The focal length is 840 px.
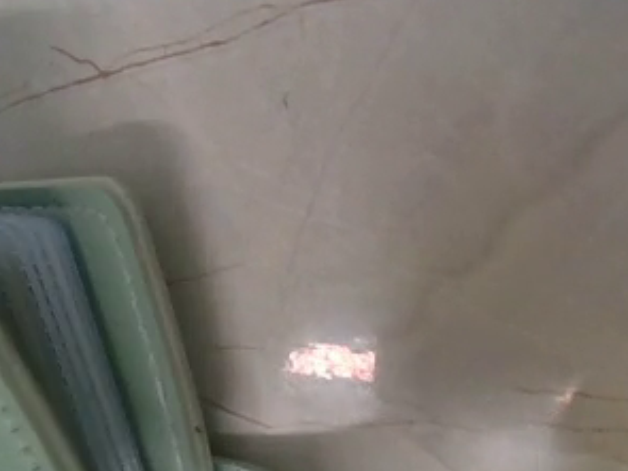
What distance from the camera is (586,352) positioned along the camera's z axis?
0.09 meters

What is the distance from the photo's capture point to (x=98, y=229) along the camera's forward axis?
3.98 inches

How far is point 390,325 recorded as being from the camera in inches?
4.00

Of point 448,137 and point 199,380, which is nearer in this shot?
point 448,137

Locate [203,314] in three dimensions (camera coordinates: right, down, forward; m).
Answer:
(-0.015, 0.011, 0.113)

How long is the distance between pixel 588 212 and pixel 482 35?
0.02 meters

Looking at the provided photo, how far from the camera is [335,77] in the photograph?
94 millimetres

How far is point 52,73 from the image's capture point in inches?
4.33

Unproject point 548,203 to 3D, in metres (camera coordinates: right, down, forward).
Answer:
(0.025, -0.003, 0.089)

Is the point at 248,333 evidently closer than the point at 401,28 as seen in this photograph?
No

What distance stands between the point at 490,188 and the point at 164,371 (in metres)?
0.05

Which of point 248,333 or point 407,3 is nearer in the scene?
point 407,3

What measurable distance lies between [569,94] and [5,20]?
0.07 metres

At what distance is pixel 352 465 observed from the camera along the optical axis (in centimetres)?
11.1

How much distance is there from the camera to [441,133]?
0.299 ft

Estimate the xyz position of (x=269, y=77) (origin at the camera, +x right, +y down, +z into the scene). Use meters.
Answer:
(-0.005, -0.018, 0.097)

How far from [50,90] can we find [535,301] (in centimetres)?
6.7

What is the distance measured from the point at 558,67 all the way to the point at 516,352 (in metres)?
0.03

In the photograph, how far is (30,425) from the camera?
98 millimetres

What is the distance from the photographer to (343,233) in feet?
0.33

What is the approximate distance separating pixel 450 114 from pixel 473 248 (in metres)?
0.01
